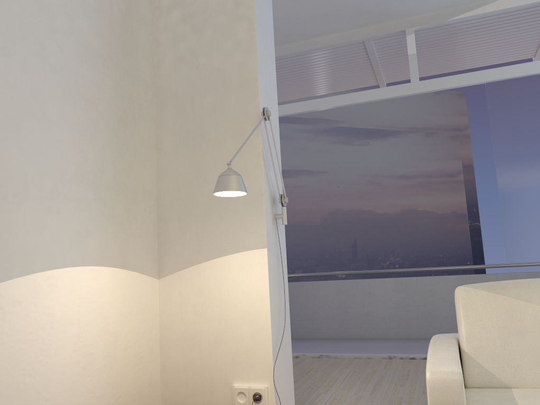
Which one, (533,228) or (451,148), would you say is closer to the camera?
(533,228)

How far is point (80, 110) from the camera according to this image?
7.69ft

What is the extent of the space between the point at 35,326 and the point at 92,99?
3.80ft

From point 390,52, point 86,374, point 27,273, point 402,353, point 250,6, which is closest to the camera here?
point 27,273

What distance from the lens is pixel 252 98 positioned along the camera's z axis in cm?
277

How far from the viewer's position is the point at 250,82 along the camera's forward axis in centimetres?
279

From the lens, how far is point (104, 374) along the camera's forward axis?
91.5 inches

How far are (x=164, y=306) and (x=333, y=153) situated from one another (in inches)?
310

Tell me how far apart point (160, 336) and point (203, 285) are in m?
0.42

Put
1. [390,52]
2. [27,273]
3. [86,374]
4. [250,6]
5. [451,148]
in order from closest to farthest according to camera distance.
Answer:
[27,273], [86,374], [250,6], [390,52], [451,148]

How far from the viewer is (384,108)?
11410 millimetres

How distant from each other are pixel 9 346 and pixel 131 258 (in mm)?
857

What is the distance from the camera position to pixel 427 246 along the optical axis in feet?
35.2

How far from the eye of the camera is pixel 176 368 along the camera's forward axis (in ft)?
8.99

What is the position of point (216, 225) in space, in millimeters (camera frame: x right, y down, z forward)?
(-315, 137, 2756)

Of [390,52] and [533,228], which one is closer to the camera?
[533,228]

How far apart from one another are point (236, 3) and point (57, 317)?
2047 millimetres

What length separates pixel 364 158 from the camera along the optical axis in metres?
10.5

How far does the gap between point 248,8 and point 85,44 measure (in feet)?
3.26

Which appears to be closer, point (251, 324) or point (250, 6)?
point (251, 324)

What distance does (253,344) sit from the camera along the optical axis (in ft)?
8.52

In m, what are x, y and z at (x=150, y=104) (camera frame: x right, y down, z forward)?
(-0.75, -0.62, 2.95)

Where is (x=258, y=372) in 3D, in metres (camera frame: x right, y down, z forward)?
(-0.07, 0.93, 2.57)
